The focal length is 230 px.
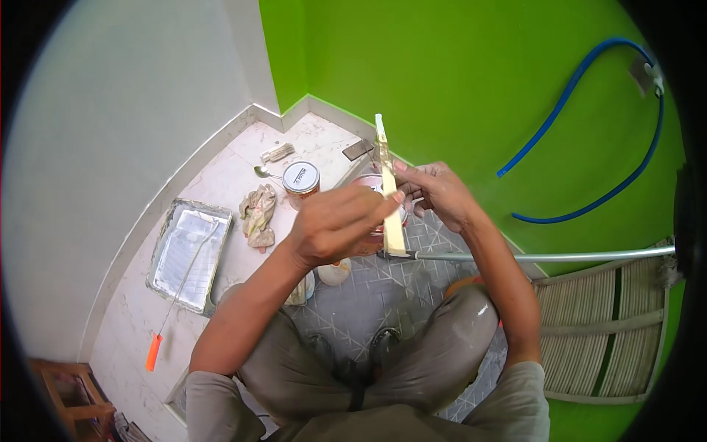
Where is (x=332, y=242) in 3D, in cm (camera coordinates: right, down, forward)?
(-1.2, 1.9, 20.7)

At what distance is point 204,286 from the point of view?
0.58 meters

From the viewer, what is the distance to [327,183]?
2.571 feet

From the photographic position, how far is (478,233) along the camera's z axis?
0.28m

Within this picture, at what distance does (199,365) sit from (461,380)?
17.95 inches

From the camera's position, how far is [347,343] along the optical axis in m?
0.66

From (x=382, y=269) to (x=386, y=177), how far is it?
1.742 ft

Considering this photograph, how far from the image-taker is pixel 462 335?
1.018 feet

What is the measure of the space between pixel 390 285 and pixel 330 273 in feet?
0.88

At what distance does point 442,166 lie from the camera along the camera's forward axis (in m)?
0.29

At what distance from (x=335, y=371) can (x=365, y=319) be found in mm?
210

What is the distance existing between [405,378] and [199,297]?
60.7 cm

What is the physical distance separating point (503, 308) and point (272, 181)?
0.77 metres

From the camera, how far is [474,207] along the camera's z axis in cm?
26.6

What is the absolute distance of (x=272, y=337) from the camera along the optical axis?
1.045 feet

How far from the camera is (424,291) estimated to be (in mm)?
744

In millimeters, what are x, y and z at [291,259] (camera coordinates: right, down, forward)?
(-67, 47, 271)

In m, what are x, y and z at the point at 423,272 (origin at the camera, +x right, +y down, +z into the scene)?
(0.277, 0.184, 0.765)
